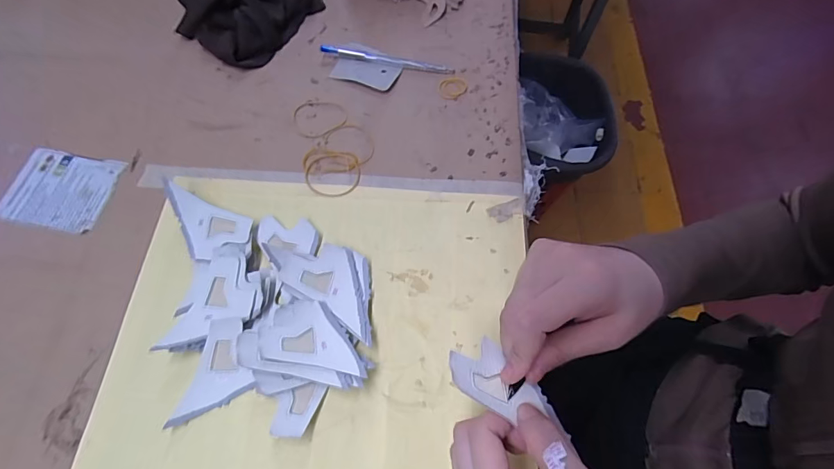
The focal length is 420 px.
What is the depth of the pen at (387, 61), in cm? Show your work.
Edges: (320, 48), (453, 72)
Real size across the view ≈ 14.3 cm
Apparent size = √((453 - 320)² + (72 - 48)²) = 135 px
Distance from the camera = focal length × real size / apparent size = 420 × 14.3 / 135 = 44.5 cm
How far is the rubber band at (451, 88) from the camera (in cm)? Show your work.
Edges: (438, 88), (468, 88)
Real size across the view ≈ 3.1 cm
Apparent size = 468 - 438 = 30 px
Distance from the camera = focal length × real size / apparent size = 420 × 3.1 / 30 = 43.4 cm
